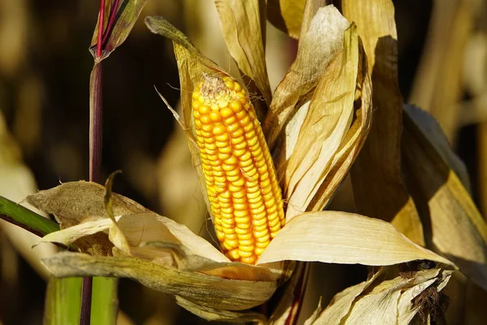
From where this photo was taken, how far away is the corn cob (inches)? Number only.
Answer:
25.2
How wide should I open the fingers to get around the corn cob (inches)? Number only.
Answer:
1.9
